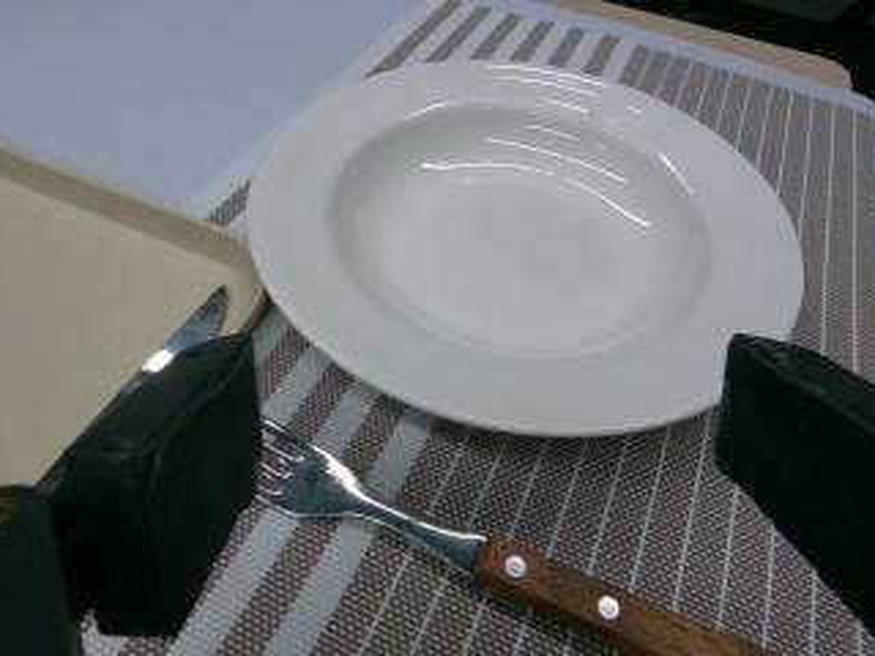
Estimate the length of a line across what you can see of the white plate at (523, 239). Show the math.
Physical size ≈ 20.0 cm
Edges: (251, 186), (797, 312)
Size in pixels = sqrt((797 - 251)^2 + (312 - 186)^2) = 560 px
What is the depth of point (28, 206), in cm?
25.7
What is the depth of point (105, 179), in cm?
27.8
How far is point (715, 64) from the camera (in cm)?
38.4
